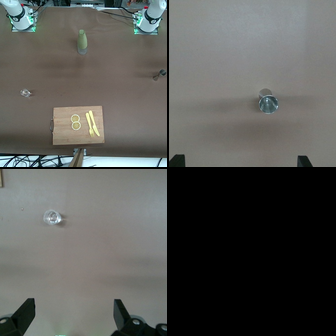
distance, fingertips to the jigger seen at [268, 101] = 32.2 cm
